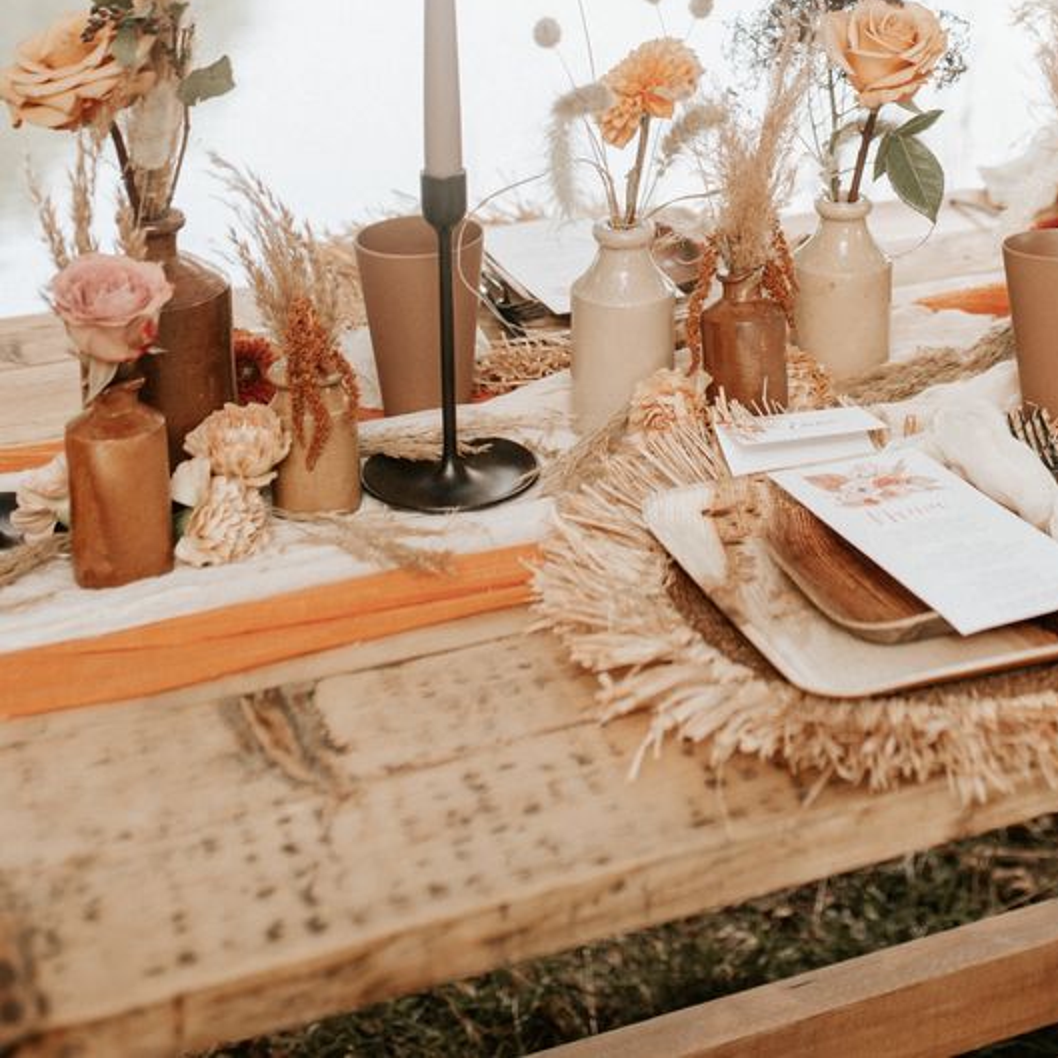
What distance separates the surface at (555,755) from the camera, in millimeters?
1382
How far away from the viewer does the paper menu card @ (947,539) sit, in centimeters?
150.2
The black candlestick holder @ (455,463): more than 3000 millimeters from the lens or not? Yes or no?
no
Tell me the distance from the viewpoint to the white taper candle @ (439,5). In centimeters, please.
154.4
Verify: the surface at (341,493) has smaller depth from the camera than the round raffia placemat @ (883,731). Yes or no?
no
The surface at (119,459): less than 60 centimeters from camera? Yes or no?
no
